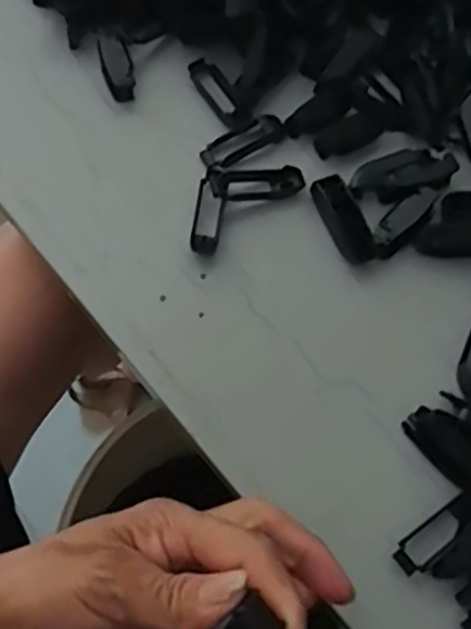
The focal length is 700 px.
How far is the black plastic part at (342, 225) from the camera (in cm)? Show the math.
Endpoints: (321, 179), (366, 263)
Real span: about 5.4 cm
Span in pixels = sqrt((366 - 321)^2 + (263 - 179)^2) = 95 px
Distance from the camera = focal length * real span / span in pixels = 700 * 5.4 / 95 = 39.8 cm
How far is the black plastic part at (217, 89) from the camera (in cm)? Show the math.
Endpoints: (193, 61), (242, 124)
Real span: about 4.9 cm
Span in pixels = sqrt((242 - 193)^2 + (124 - 61)^2) = 80 px
Distance from the camera = focal length * real span / span in pixels = 700 * 4.9 / 80 = 42.9 cm
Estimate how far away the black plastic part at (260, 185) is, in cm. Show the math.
Endpoints: (210, 187), (305, 182)
Real span: about 5.5 cm
Span in pixels = sqrt((305 - 210)^2 + (187 - 182)^2) = 95 px
Distance from the camera = focal length * real span / span in pixels = 700 * 5.5 / 95 = 40.5 cm
